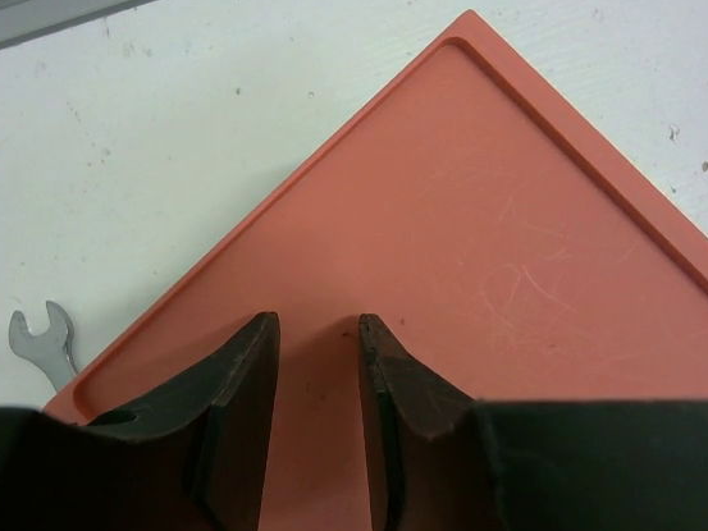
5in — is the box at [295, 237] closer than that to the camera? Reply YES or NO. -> NO
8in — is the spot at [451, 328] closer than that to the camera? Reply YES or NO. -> YES
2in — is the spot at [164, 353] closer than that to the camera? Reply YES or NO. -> NO
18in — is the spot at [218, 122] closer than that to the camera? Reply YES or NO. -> YES
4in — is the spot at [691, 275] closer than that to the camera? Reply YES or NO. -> NO
